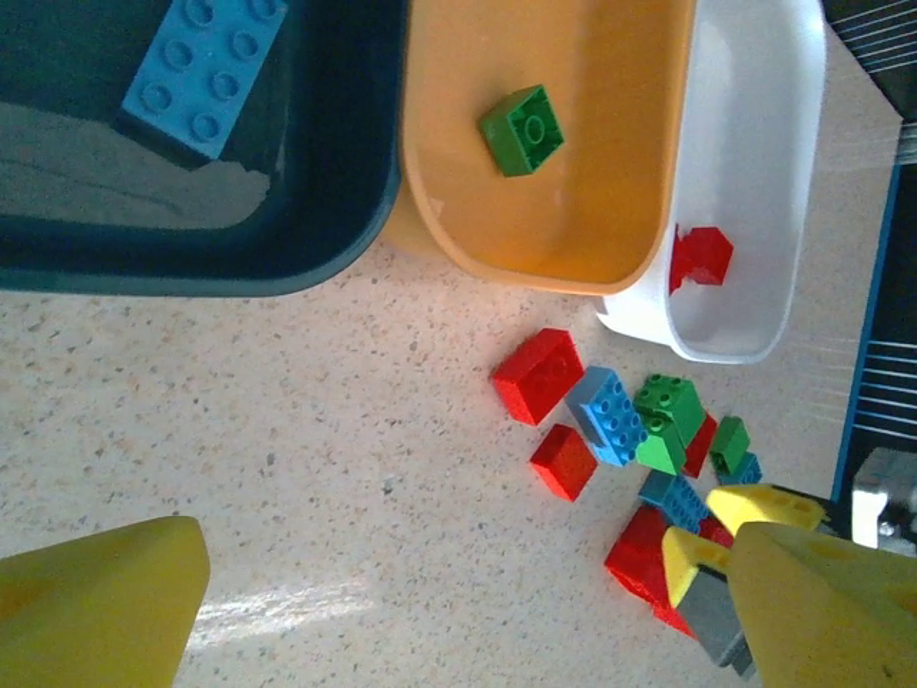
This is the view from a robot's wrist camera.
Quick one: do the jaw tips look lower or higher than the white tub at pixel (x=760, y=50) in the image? lower
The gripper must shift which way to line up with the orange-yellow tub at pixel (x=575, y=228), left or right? right
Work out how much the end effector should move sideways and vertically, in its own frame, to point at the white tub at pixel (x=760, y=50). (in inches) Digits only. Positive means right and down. [+7.9, -3.1]
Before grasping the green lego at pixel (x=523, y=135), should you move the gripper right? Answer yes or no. yes
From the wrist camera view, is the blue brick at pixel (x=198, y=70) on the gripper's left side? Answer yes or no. yes
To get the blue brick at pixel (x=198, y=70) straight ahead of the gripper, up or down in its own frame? up
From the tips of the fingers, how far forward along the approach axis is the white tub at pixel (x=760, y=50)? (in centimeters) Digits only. 37.0
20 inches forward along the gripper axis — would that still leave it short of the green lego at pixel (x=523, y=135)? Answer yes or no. no
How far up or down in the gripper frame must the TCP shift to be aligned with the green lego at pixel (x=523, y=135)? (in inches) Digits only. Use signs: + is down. -1.6
